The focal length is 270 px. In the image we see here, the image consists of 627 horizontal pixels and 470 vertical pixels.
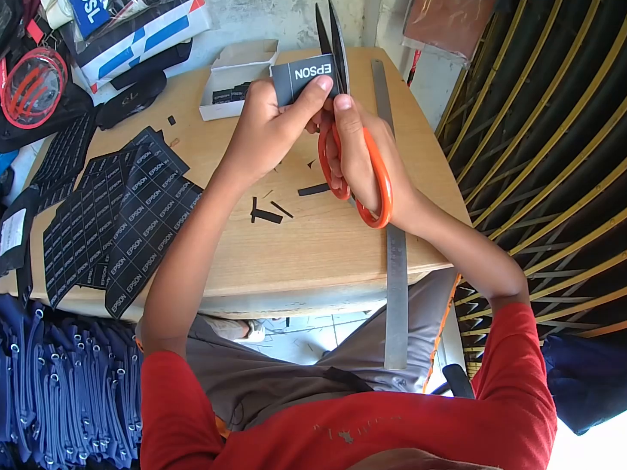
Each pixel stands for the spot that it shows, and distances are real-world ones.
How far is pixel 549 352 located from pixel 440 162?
0.528 m

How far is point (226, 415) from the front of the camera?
397 mm

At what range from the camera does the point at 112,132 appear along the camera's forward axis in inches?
18.20

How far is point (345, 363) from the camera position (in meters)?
0.473

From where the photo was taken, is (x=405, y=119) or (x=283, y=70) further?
(x=405, y=119)

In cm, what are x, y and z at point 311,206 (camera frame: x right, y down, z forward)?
(-0.3, -3.9, 35.9)

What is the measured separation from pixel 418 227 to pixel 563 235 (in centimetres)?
52.9

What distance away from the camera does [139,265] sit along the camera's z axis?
1.083 feet

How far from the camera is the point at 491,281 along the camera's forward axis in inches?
10.50

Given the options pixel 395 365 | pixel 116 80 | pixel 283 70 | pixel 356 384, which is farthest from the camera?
pixel 116 80

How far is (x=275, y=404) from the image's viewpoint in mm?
401

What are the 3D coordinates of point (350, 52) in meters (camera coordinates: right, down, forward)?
(0.089, -0.454, 0.538)

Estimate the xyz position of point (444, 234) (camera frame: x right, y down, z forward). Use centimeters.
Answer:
(13.2, -0.1, 24.3)

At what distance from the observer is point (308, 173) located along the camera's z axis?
0.381m

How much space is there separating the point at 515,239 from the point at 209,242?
0.860 m

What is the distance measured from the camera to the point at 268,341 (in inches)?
38.60

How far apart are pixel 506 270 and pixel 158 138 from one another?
0.622 m

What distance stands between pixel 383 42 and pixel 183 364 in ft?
2.650

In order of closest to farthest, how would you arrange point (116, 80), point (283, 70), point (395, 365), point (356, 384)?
point (283, 70)
point (395, 365)
point (356, 384)
point (116, 80)

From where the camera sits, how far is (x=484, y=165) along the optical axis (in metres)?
0.691

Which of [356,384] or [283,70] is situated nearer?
[283,70]

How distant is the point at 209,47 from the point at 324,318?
102.3 centimetres
